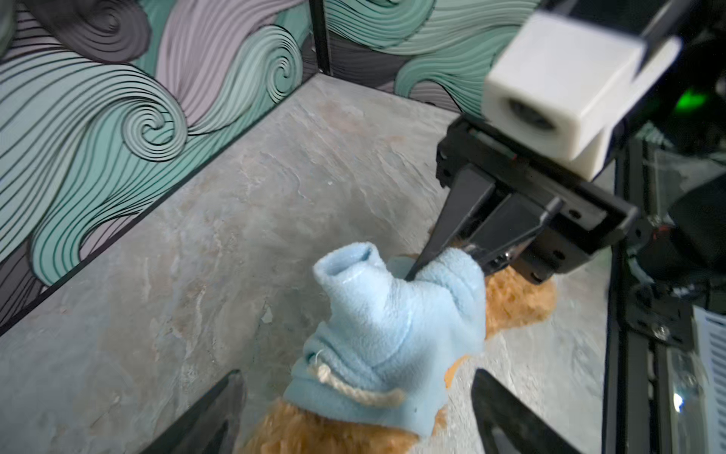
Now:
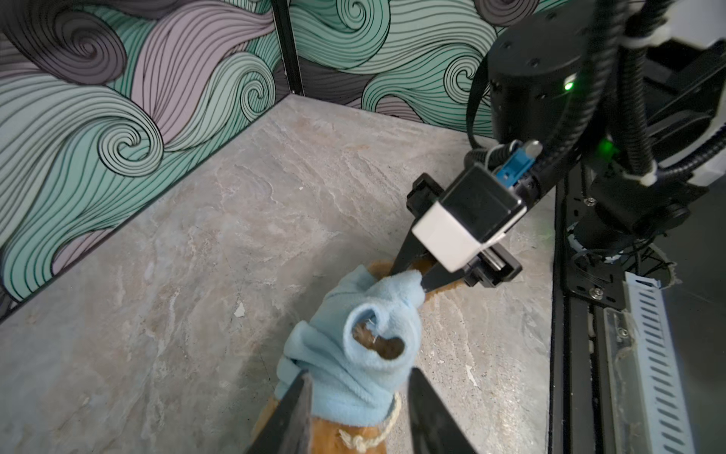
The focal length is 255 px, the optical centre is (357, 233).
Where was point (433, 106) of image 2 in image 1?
[475, 96]
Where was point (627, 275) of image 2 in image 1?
[696, 310]
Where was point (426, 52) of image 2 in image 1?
[474, 34]
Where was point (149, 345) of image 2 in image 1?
[176, 346]
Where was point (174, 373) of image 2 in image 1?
[202, 379]
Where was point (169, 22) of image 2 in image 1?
out of view
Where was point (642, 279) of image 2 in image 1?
[713, 316]
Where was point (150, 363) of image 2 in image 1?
[178, 366]
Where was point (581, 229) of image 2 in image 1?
[646, 256]
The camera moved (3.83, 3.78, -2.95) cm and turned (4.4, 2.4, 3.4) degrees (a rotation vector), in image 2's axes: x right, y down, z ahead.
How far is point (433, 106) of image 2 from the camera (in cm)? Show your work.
Same point in image 1: (475, 96)
Lens distortion: small, but non-square pixels can throw off triangulation
Depth ≈ 68.6 cm
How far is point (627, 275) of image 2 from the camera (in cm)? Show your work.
Same point in image 1: (696, 310)
Lens distortion: small
Without the rotation = (696, 310) rotated by (-4.4, -2.4, -3.4) degrees = (679, 308)
Disparity in x = 679 - 627 = 52 px
Pixels from centre = 679 - 357 = 322 px
Depth = (focal length * move right - pixels from centre * move ahead) / disparity = (255 * 3.83 - 322 * (-2.95)) / 52 = (976.65 - (-949.9)) / 52 = 1926.55 / 52 = 37.0 cm
